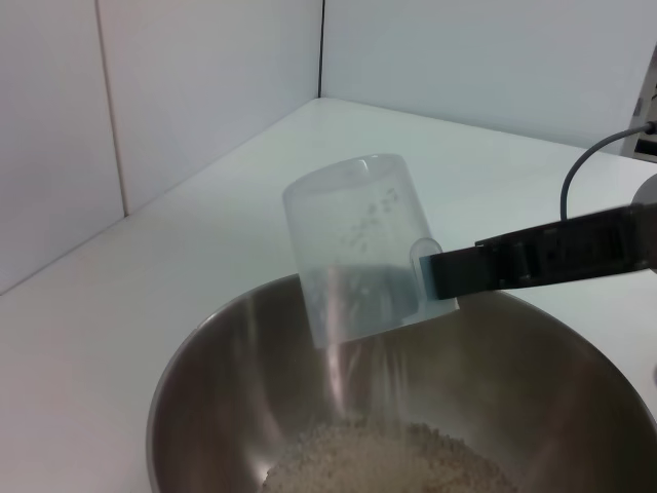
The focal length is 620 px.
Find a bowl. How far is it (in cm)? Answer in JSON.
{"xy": [206, 381], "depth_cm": 31.5}
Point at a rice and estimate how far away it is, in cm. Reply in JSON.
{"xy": [385, 463], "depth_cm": 35.5}
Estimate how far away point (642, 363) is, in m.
0.444
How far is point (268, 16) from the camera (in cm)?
69.4
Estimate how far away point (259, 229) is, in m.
0.572
